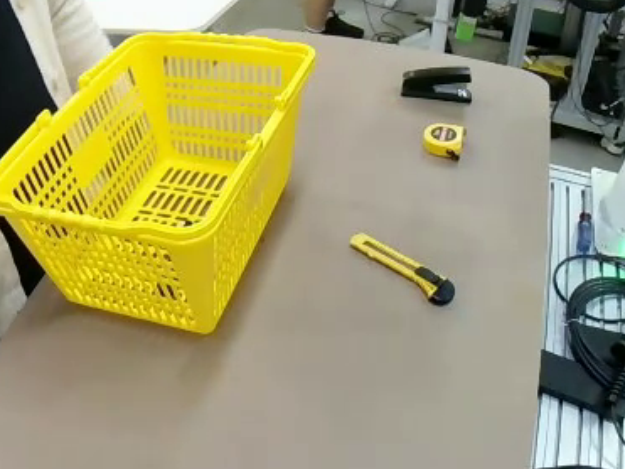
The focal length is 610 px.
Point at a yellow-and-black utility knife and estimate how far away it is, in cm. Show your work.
Pixel: (437, 287)
Edges: (353, 239), (453, 299)
Size in pixels = √((453 − 353)² + (299 − 239)²) = 117 px
Physical size ≈ 14.3 cm
Distance = focal length × physical size / size in pixels = 610 × 14.3 / 117 = 74.6 cm
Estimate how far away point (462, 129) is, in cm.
87.0
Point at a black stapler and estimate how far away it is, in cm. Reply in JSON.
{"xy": [433, 81], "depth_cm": 95.2}
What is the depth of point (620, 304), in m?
0.894
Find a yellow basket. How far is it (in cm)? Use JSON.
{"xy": [140, 191], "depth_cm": 77.7}
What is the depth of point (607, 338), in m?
0.835
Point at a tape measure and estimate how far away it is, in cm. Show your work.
Pixel: (443, 139)
Edges: (423, 136), (463, 144)
Size in pixels = √((463 − 423)² + (144 − 136)²) = 41 px
Physical size ≈ 5.9 cm
Distance = focal length × physical size / size in pixels = 610 × 5.9 / 41 = 87.8 cm
